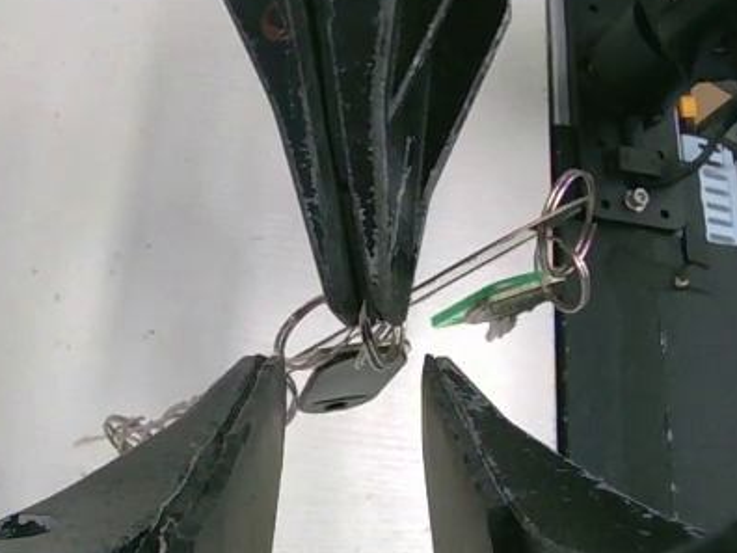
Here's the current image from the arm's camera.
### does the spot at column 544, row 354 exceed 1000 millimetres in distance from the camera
No

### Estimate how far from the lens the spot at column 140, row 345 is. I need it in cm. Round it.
39 centimetres

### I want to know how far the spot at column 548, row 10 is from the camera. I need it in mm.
524 millimetres

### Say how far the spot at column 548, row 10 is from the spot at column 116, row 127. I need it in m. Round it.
0.29 metres

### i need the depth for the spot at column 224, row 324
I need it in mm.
401 millimetres

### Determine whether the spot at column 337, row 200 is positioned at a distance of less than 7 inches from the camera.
Yes

